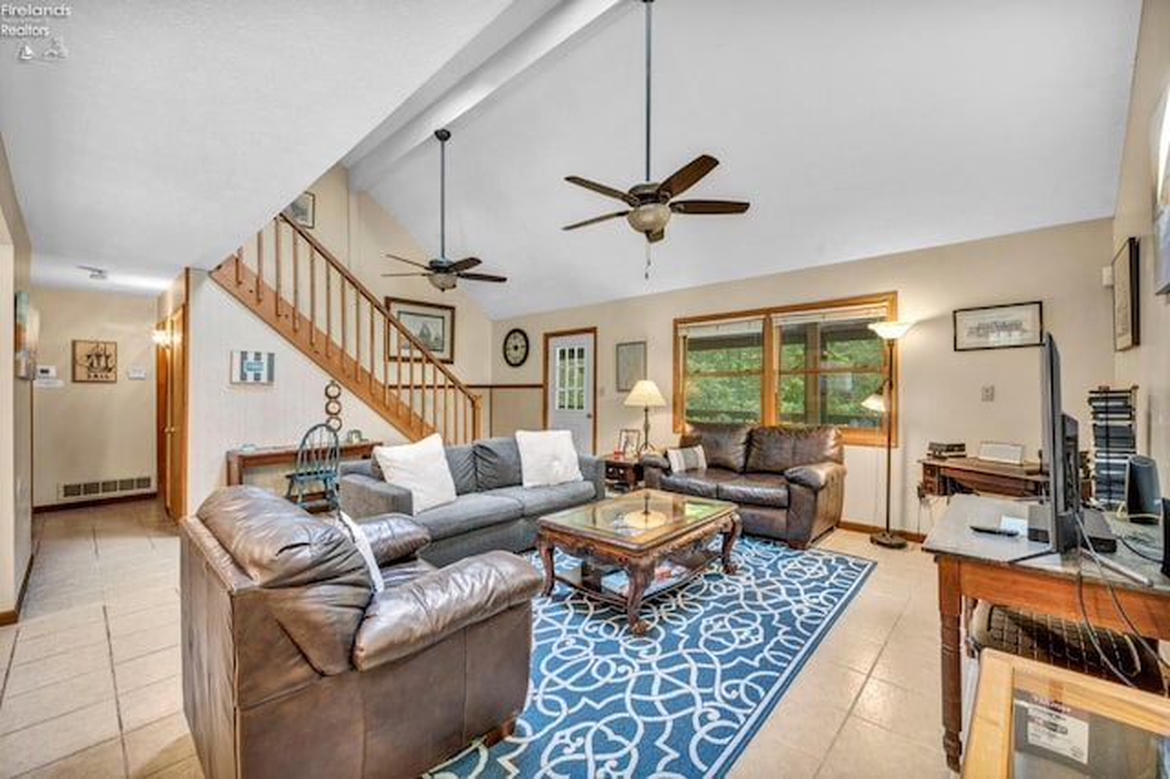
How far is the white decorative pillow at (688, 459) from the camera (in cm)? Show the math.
Opposite edges: (668, 461), (705, 457)
True size ≈ 35.2 cm
Apparent size = √((705 - 668)² + (461 - 457)²) = 37 px
Focal length ≈ 500 px
Depth = focal length · true size / apparent size = 500 · 35.2 / 37 = 475.7 cm
